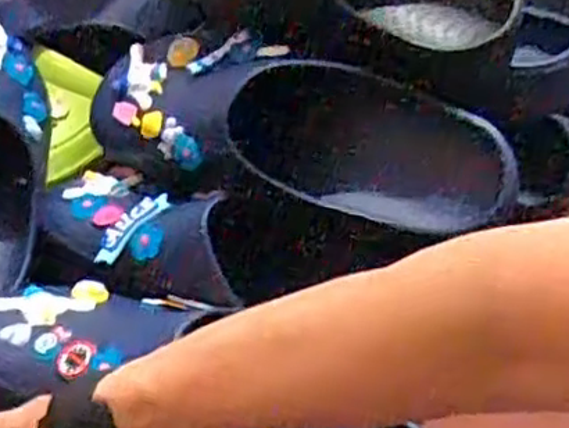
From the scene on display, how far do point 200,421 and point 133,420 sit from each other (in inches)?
1.13

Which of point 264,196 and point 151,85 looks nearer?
point 264,196

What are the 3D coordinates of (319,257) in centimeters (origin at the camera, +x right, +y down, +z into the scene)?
(2.1, 2.8, 54.7)

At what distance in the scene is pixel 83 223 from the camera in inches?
23.34

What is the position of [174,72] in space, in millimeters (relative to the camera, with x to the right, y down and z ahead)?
(-81, -102, 614)

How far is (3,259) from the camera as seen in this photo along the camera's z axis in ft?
1.911

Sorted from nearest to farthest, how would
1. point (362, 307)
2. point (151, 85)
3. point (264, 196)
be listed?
1. point (362, 307)
2. point (264, 196)
3. point (151, 85)

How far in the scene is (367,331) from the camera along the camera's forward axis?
1.078ft

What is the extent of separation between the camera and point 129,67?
62.5 centimetres

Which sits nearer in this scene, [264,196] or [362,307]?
[362,307]

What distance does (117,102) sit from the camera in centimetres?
62.0

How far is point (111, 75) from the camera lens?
2.054 feet

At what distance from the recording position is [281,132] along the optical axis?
21.68 inches

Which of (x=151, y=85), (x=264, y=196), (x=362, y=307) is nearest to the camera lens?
(x=362, y=307)

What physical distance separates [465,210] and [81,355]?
261 millimetres

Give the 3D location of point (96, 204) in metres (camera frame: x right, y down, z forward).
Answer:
(-0.137, -0.007, 0.605)

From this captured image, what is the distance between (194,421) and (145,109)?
0.315 m

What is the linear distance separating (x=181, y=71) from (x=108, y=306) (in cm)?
18.5

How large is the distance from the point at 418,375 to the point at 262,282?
0.745 ft

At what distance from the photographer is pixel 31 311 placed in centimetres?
50.9

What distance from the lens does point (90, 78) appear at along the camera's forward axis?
0.708m

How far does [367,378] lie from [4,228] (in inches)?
13.61
